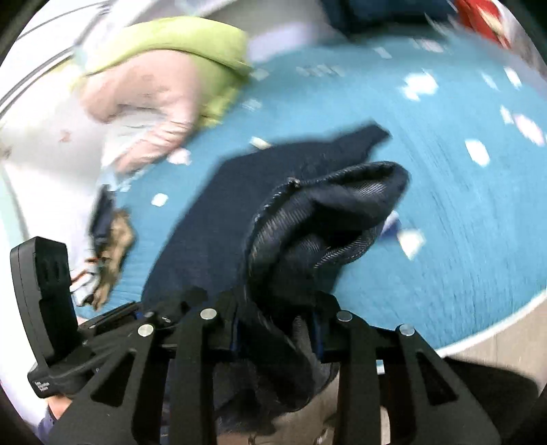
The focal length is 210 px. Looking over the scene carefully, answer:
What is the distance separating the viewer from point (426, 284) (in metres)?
0.183

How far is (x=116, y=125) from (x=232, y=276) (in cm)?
76.7

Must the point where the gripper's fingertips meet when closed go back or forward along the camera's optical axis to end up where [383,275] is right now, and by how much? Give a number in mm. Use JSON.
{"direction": "forward", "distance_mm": 82}

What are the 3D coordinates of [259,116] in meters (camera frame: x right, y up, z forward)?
(-0.034, 0.275, 0.502)

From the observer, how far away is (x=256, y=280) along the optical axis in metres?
0.087

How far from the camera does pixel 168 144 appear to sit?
0.579m

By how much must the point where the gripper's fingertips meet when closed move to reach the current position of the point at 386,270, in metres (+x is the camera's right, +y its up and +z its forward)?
(0.129, -0.019, 0.083)

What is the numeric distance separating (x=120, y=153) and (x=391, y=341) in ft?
2.844

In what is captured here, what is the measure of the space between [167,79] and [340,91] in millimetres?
482

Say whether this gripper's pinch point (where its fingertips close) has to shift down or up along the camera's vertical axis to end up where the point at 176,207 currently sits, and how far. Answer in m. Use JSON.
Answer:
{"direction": "up", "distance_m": 0.069}

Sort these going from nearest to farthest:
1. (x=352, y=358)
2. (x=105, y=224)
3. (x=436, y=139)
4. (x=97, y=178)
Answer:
(x=352, y=358) < (x=436, y=139) < (x=105, y=224) < (x=97, y=178)

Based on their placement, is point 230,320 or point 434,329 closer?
point 230,320

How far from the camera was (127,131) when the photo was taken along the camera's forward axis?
1.886 ft

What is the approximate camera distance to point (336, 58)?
0.545 metres

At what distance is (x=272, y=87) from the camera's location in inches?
22.82

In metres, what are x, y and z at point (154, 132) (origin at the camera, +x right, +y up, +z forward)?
(-0.387, 0.292, 0.565)

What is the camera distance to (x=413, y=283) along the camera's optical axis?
19.1cm

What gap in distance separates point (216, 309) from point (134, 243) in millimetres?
497

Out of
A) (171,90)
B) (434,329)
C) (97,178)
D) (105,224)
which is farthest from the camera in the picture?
(97,178)

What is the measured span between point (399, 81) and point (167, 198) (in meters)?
0.660

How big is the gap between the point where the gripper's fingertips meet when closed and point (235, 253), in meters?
0.129

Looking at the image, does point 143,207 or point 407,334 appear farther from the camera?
point 143,207

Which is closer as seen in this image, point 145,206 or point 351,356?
point 351,356

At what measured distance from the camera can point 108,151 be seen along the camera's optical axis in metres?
0.601

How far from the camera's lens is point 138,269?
0.394 m

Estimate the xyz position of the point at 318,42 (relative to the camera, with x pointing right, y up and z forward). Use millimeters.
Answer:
(218, 852, 715)

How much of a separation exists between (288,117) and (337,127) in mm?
136
